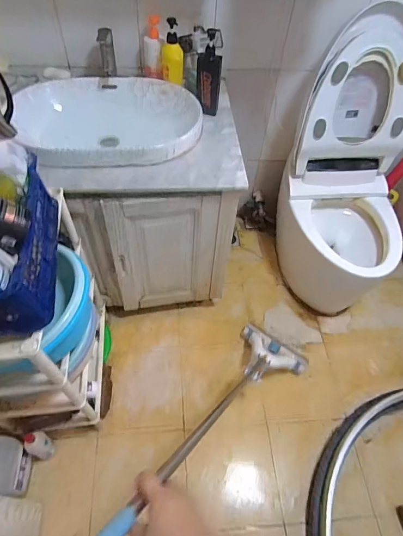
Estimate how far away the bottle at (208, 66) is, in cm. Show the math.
Opposite edges: (212, 27), (205, 114)
True size ~ 26.6 cm
Size in pixels = sqrt((212 - 205)**2 + (114 - 27)**2) = 87 px
Focal length ~ 360 px
Distance from the camera = focal length * true size / size in pixels = 360 * 26.6 / 87 = 110.1 cm
